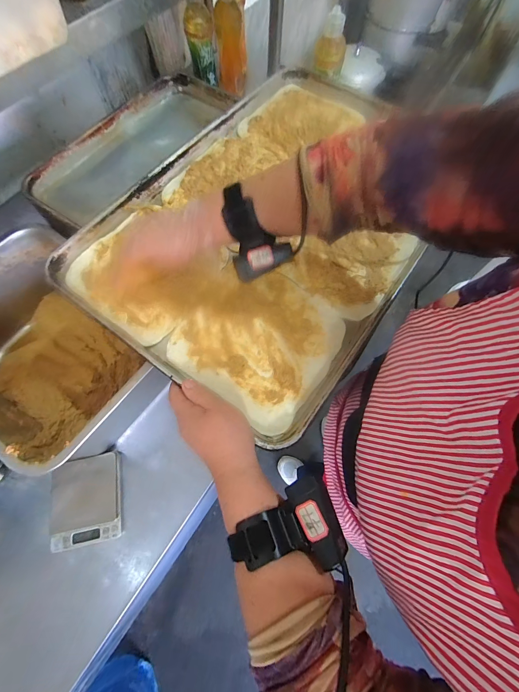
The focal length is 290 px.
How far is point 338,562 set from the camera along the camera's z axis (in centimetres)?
23.4

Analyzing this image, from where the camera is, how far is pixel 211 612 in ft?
3.610

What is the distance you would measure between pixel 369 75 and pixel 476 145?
1.596 metres

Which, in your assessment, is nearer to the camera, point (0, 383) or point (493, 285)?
point (493, 285)

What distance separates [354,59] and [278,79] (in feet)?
3.626

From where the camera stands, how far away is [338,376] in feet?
1.112

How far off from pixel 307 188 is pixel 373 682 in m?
0.401

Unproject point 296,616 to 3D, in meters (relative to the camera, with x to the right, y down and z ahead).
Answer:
(0.028, 0.200, 0.214)

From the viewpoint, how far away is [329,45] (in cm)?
62.5

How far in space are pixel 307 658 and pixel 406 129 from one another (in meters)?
0.409

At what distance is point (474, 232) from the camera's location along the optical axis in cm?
22.5

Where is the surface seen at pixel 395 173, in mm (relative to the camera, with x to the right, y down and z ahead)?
(118, -150, 250)

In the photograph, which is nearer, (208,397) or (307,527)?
(307,527)

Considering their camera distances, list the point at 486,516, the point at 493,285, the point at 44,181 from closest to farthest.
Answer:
the point at 486,516 → the point at 493,285 → the point at 44,181

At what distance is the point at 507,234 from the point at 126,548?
613 mm

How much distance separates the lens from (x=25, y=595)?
17.90 inches

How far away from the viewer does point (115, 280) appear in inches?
14.78

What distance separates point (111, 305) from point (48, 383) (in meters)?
0.220

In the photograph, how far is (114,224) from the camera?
16.89 inches

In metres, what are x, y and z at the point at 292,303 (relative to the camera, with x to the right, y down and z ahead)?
(0.045, -0.058, 0.393)

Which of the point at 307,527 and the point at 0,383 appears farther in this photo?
the point at 0,383

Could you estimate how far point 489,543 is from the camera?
16.0 cm

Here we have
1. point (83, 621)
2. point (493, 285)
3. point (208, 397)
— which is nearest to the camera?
point (493, 285)
